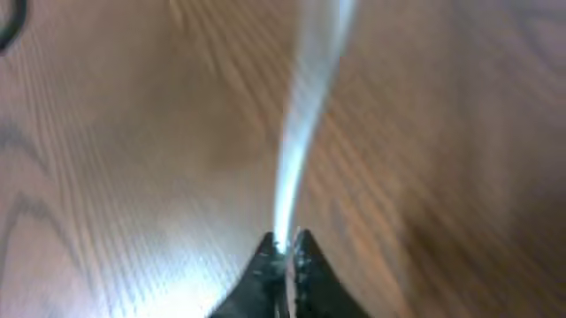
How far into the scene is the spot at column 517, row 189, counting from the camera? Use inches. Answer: Approximately 7.7 in.
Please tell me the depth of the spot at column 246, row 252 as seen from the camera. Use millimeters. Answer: Approximately 210 mm.
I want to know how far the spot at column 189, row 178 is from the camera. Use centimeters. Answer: Approximately 24.0 cm.
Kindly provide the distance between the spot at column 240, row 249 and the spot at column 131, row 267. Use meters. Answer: Approximately 0.088 m.
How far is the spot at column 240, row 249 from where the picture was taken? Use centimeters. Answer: Approximately 21.2 cm.
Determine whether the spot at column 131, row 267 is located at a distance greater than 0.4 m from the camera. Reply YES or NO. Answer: NO.
